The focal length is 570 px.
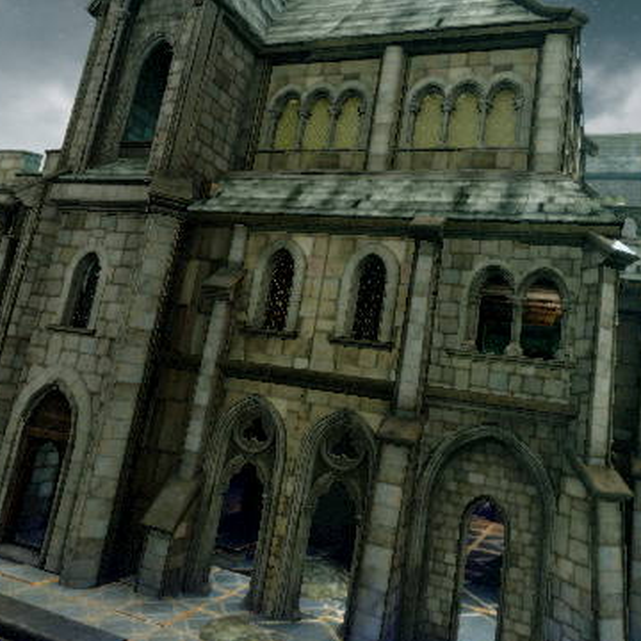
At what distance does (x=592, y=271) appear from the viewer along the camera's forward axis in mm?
10223

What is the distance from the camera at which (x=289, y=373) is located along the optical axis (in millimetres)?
12791

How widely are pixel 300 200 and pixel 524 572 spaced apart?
935 centimetres

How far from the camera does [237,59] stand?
52.3 feet

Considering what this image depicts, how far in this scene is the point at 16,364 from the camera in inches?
603

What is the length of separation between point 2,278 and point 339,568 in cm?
1344

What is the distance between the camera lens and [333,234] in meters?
13.1

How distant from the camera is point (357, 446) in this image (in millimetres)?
12232

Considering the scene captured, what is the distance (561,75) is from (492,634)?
12595 millimetres

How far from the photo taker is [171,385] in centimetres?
1442

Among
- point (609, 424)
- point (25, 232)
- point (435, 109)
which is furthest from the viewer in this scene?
point (435, 109)

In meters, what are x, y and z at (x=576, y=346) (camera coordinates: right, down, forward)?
(4.87, 0.47, 10.33)

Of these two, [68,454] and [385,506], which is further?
[68,454]

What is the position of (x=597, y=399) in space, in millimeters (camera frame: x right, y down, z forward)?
(5041, 1419, 9908)

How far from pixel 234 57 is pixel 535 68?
8.24m

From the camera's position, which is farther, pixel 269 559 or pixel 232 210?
pixel 232 210

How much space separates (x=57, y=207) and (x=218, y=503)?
859 cm

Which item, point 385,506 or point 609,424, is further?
point 385,506

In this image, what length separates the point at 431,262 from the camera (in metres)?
11.6

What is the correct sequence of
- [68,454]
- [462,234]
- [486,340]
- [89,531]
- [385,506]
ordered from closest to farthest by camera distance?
[385,506] → [462,234] → [89,531] → [68,454] → [486,340]

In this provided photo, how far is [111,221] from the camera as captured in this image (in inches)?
587

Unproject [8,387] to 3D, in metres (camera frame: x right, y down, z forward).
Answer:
(-7.41, 1.50, 15.24)

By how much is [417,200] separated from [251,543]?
1046cm
